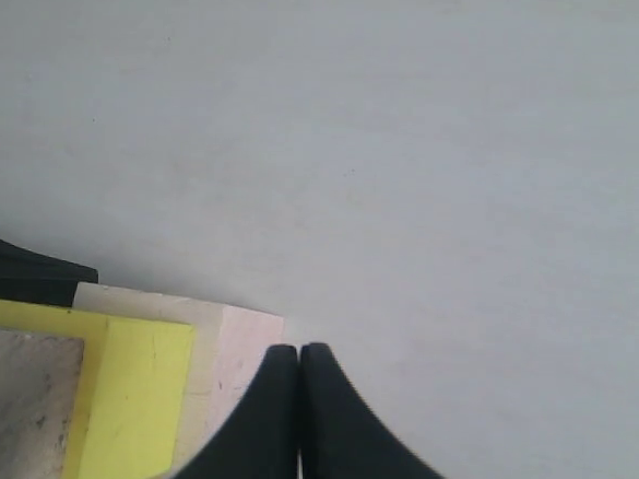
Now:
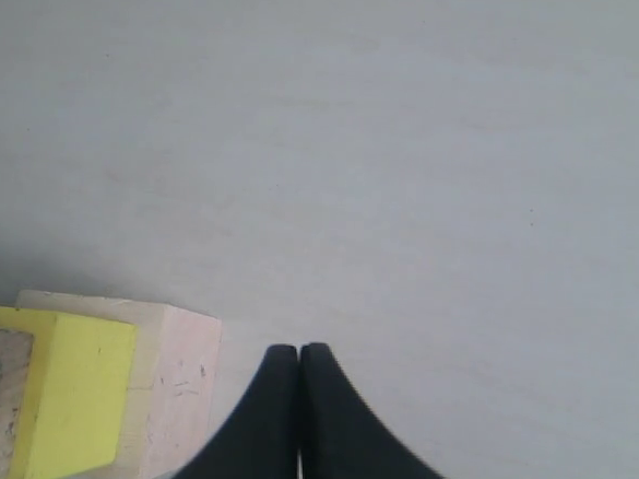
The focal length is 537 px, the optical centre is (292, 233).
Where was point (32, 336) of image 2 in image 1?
[82, 342]
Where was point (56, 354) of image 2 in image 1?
[108, 362]
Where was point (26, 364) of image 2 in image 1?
[77, 372]
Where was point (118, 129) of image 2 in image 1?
[177, 114]
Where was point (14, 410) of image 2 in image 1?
[64, 422]
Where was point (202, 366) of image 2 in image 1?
hidden
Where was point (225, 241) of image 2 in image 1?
[287, 232]
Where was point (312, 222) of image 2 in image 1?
[382, 214]
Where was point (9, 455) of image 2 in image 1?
[59, 469]
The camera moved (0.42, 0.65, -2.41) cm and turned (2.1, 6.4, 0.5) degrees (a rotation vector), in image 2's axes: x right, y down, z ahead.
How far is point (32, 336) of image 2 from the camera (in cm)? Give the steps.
Same point in image 1: (82, 342)
Lens distortion: small
Corrected for the turn = (82, 342) rotated by (-2.1, -6.4, -0.5) degrees = (8, 371)
Disparity in y = 371 − 336 = 35 px
Pixels from centre = 371 − 233 = 138 px
Depth = (focal length × move down − pixels from centre × move ahead) / disparity = (537 × 0.65 − 138 × (-2.41)) / 35 = (349.05 − (-332.58)) / 35 = 681.63 / 35 = 19.5 cm
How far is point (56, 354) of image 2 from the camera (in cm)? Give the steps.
Same point in image 1: (108, 362)
Lens distortion: small
Corrected for the turn = (108, 362) rotated by (-2.1, -6.4, -0.5) degrees = (37, 392)
Disparity in y = 392 − 354 = 38 px
Pixels from centre = 392 − 233 = 159 px
Depth = (focal length × move down − pixels from centre × move ahead) / disparity = (537 × 0.65 − 159 × (-2.41)) / 38 = (349.05 − (-383.19)) / 38 = 732.24 / 38 = 19.3 cm
